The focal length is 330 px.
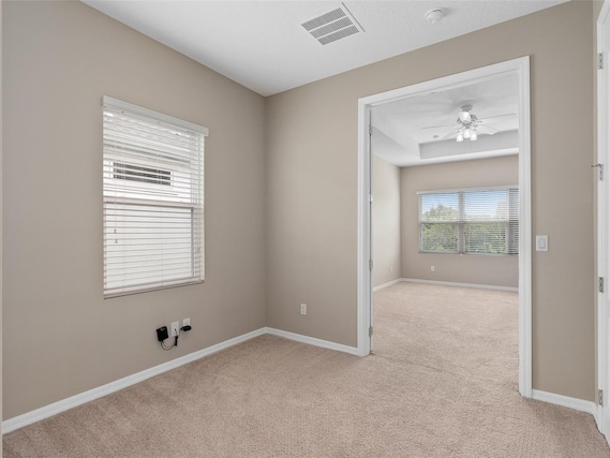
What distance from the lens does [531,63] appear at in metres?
2.39

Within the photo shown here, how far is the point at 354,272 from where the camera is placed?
3263 millimetres

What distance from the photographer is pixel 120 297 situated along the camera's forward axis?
2554 mm

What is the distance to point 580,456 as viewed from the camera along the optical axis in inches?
69.8

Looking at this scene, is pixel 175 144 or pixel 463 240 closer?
pixel 175 144

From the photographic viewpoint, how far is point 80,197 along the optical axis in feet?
7.66

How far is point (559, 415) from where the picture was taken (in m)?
2.15

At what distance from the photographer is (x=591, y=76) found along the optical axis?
217cm

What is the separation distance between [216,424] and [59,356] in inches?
45.2

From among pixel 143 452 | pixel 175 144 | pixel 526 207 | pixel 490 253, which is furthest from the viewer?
pixel 490 253

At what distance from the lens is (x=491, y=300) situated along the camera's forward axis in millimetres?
5637

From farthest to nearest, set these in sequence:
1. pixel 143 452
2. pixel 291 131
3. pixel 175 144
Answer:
pixel 291 131
pixel 175 144
pixel 143 452

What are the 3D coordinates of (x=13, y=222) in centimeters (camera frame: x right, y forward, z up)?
(-176, 202, 4)

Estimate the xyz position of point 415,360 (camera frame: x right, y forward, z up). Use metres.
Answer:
(1.02, 3.08, -1.22)

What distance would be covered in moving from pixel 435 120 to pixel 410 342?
346cm

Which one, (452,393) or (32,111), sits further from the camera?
(452,393)

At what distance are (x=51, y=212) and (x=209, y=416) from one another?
168 cm

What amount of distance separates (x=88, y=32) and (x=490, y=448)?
12.1 ft

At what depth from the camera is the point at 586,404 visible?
7.21 ft

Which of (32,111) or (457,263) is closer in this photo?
(32,111)

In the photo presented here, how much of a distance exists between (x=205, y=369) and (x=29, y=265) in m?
1.52

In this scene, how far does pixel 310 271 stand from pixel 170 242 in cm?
142

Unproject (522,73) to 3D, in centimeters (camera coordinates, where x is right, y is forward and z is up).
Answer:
(158, 241, 113)
